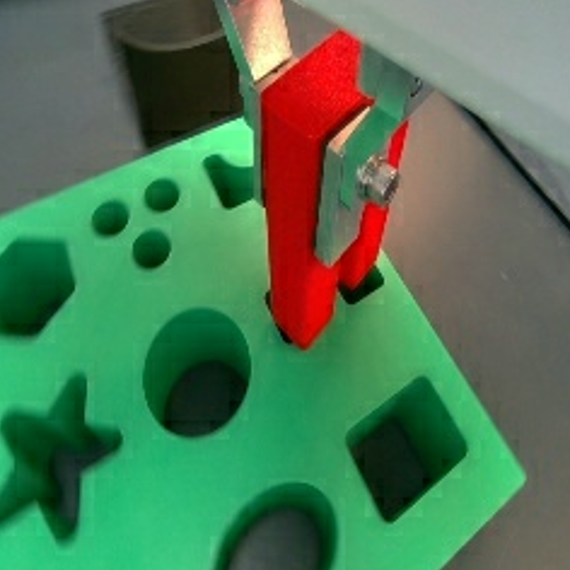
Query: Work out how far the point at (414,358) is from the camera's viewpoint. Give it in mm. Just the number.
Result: 198
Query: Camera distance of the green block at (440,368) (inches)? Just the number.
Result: 7.7
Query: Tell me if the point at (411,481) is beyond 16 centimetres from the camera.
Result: yes
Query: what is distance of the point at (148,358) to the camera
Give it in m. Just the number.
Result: 0.191
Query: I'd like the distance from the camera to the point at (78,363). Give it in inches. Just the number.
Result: 7.2
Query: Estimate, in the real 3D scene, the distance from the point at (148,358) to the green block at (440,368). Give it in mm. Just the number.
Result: 150
